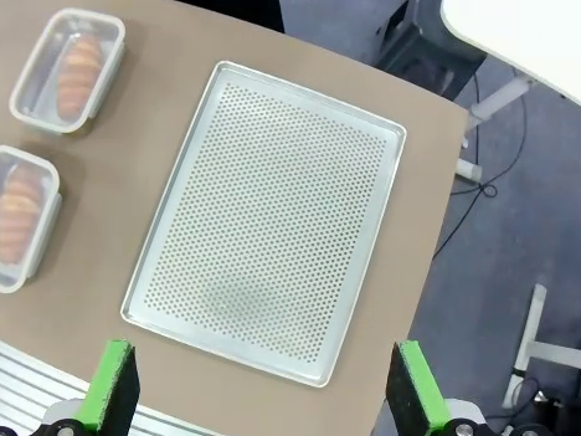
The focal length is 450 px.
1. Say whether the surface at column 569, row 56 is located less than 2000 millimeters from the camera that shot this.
yes
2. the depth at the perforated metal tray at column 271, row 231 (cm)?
63.4 centimeters
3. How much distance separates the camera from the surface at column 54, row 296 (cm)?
58.2 centimeters
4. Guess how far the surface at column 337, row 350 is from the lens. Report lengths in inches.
24.2 inches
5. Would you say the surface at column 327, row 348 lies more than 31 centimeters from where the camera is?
yes
